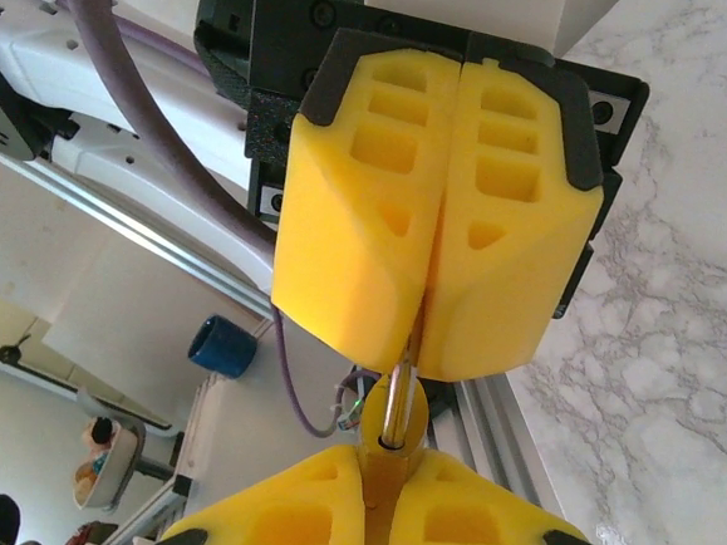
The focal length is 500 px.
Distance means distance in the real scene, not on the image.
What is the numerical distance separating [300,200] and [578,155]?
0.05 meters

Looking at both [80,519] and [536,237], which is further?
[80,519]

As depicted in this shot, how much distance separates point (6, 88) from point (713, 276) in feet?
1.38

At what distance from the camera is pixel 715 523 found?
224 mm

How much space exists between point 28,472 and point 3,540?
1548mm

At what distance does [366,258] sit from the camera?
6.5 cm

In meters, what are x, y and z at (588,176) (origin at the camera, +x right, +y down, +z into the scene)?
(0.036, -0.015, 0.079)

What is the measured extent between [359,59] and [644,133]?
39.5 centimetres

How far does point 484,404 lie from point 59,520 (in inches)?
117.35

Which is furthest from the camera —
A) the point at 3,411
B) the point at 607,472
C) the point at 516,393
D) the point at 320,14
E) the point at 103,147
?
the point at 3,411

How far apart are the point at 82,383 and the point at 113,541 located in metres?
2.67

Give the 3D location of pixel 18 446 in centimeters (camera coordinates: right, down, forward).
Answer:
(-188.7, 95.1, 268.5)

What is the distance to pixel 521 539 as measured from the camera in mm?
60

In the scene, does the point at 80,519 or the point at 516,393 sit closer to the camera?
the point at 516,393

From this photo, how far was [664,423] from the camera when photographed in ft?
0.87

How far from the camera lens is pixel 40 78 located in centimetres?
26.5

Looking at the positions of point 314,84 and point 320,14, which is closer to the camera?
point 314,84

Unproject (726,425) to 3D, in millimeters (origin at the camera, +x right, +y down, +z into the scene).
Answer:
(184, 77, 242)

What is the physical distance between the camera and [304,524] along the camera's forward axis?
0.233 ft

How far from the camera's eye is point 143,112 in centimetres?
10.8

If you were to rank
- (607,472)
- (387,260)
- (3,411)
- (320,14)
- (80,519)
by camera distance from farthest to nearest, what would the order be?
1. (3,411)
2. (80,519)
3. (607,472)
4. (320,14)
5. (387,260)

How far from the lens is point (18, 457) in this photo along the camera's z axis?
8.675ft

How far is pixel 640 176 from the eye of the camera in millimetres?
381
